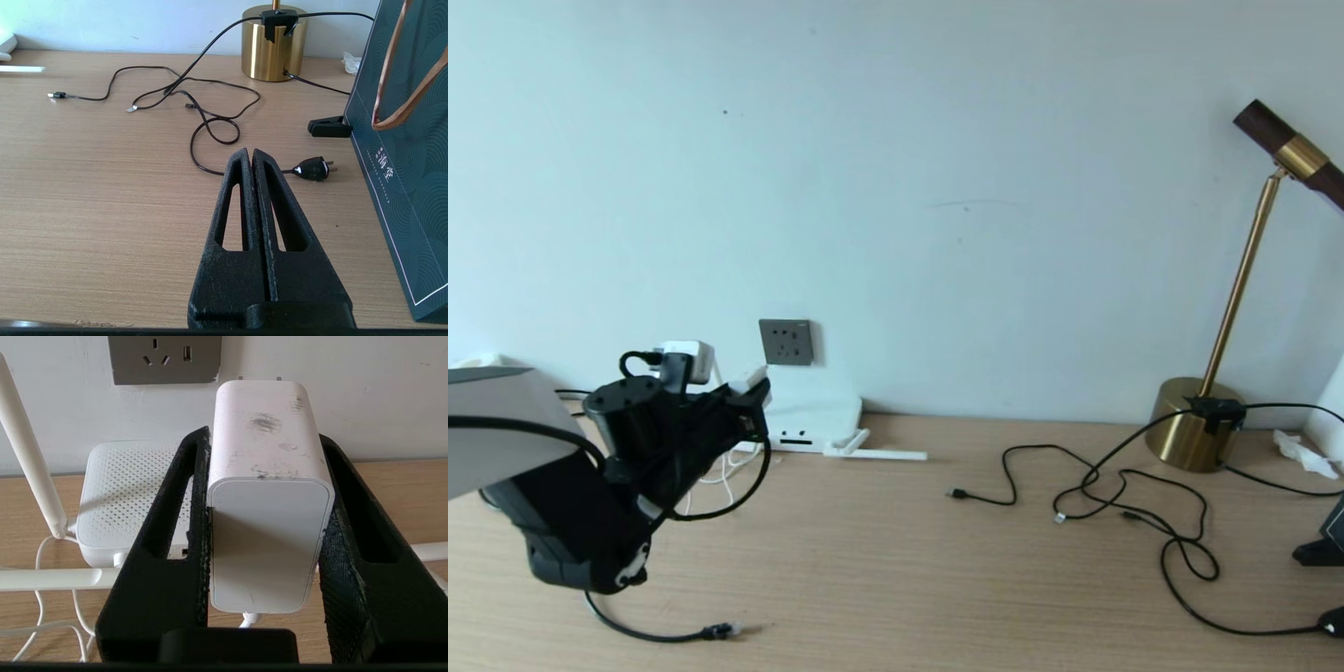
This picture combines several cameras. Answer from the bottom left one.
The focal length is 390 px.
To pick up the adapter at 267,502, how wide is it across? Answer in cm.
Maybe 3.0 cm.
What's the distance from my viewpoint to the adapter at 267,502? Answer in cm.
9.3 cm, roughly.
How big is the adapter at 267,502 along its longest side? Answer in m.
Roughly 0.073 m at its longest.
